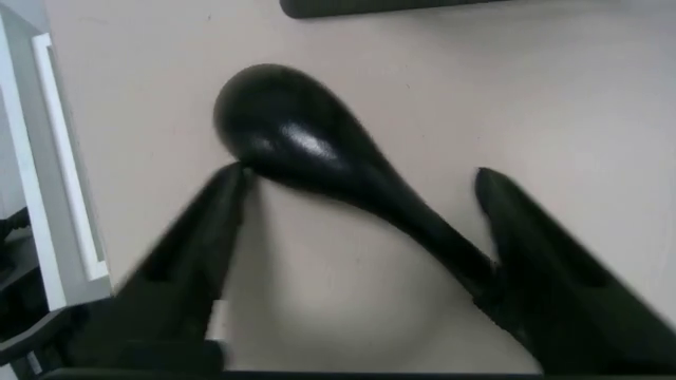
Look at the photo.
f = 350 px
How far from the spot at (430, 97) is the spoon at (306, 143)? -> A straight line from the spoon at (306, 143) to the spot at (430, 97) would be 6.8 cm long.
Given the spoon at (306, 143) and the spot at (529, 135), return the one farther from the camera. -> Of the spoon at (306, 143) and the spot at (529, 135), the more distant from the viewpoint is the spot at (529, 135).
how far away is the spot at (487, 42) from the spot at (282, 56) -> Straight-line distance, the spot at (282, 56) to the spot at (487, 42): 9.3 cm.
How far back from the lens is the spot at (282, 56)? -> The distance from the camera to the spot at (282, 56) is 14.5 cm.
